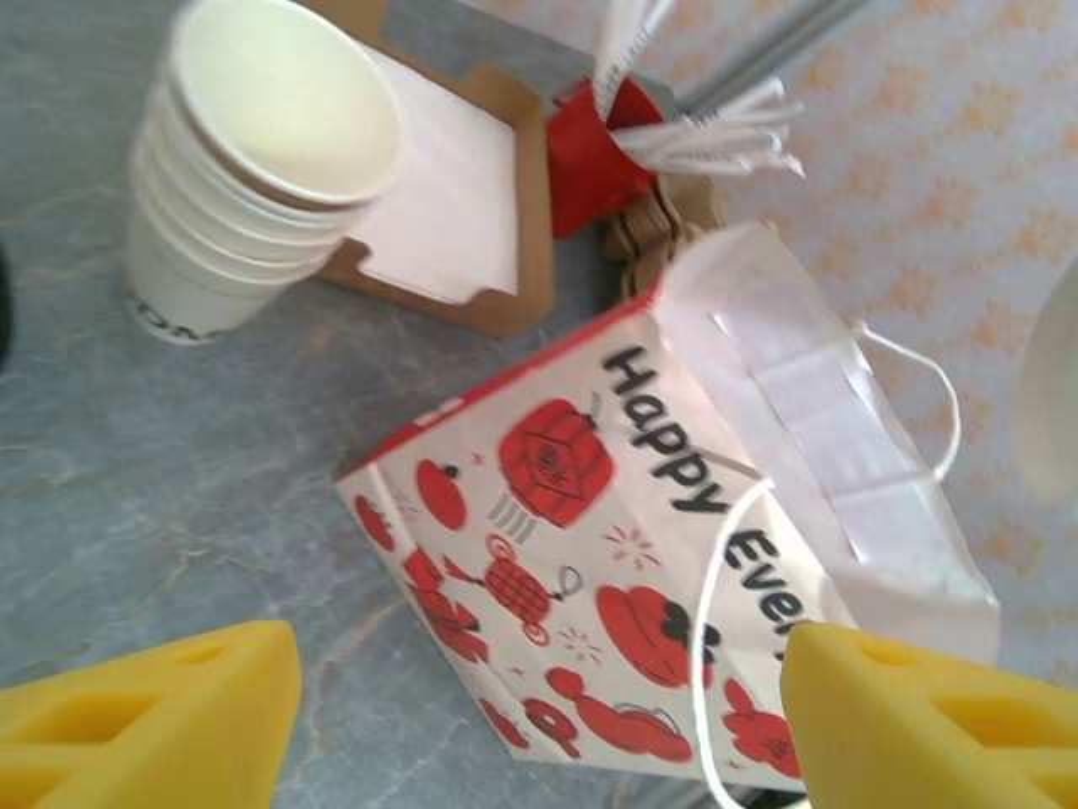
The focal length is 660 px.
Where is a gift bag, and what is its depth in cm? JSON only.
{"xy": [544, 514], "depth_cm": 27.3}
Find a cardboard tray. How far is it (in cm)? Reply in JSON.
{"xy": [499, 312], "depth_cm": 48.1}
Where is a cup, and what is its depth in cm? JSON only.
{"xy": [290, 105], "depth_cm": 26.1}
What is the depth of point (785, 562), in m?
0.22
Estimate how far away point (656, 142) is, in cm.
53.4
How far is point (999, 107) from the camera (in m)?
0.65
